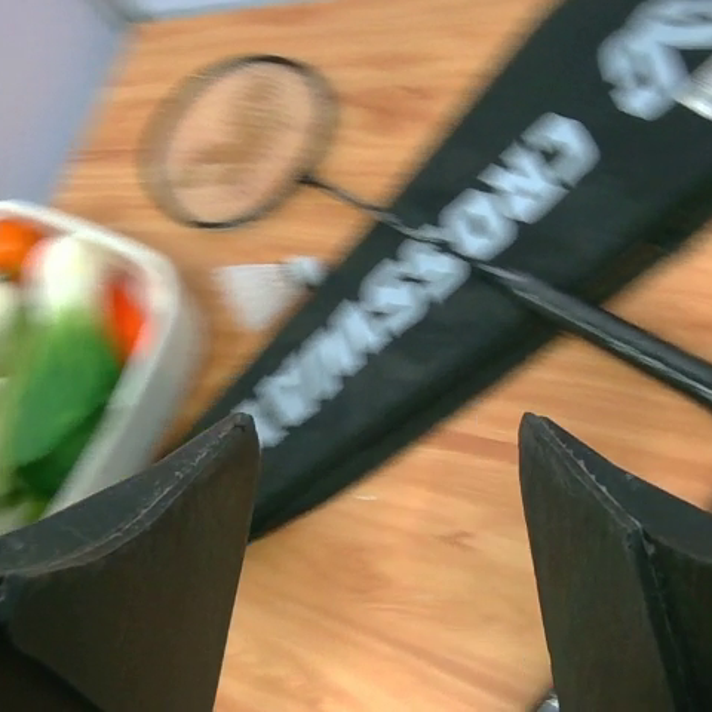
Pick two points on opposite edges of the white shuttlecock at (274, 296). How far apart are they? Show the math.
True span ≈ 4.5 cm
Edge pixels: (270, 264), (277, 318)
Apparent span = √((277 − 270)² + (318 − 264)²) = 54 px
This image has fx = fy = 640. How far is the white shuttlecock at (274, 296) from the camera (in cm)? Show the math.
Depth = focal length × true span / apparent span = 640 × 4.5 / 54 = 53.3 cm
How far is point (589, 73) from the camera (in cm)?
50.1
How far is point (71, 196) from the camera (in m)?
0.74
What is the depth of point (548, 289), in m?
0.43
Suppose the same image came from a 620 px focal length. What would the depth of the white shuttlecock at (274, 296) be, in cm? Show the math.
Depth = focal length × true span / apparent span = 620 × 4.5 / 54 = 51.7 cm
